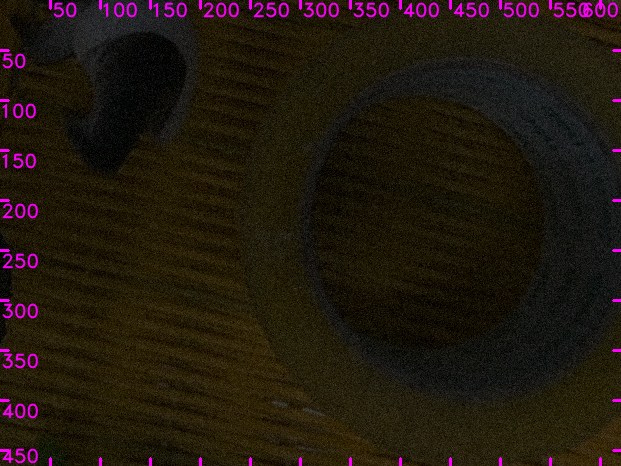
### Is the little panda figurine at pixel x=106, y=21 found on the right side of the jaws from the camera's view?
no

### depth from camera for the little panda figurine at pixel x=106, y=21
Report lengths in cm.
19.2 cm

